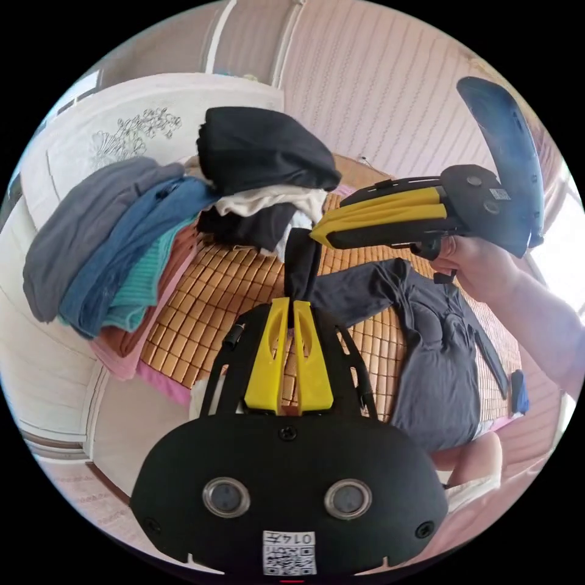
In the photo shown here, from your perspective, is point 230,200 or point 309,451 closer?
point 309,451

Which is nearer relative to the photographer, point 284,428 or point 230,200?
point 284,428

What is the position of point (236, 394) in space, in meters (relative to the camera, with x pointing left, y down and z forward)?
(0.024, 0.039, 0.061)

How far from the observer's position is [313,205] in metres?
0.317

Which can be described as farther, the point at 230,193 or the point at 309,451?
the point at 230,193

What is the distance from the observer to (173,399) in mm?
237

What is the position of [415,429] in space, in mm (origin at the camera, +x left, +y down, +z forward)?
(-276, 300, 263)

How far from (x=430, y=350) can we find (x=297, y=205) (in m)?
0.489

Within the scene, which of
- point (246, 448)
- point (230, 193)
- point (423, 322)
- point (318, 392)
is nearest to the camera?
point (246, 448)

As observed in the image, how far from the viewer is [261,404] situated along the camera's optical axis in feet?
0.193

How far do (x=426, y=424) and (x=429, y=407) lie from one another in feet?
0.139

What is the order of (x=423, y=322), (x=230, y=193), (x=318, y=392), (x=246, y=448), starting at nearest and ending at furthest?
(x=246, y=448), (x=318, y=392), (x=230, y=193), (x=423, y=322)

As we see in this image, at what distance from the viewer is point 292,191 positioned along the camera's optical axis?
0.900 ft

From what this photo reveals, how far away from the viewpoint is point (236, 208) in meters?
0.276

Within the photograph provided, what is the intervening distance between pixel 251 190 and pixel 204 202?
0.274ft

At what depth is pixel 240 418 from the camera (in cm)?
4.9

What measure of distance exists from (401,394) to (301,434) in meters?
0.385

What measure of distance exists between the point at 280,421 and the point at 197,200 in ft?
0.998

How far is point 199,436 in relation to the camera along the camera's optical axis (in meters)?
0.041

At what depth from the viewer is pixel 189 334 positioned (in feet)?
0.978

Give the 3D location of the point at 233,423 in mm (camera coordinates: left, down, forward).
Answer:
(21, 42, 47)

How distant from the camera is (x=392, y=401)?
11.70 inches

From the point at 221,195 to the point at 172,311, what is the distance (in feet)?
0.824
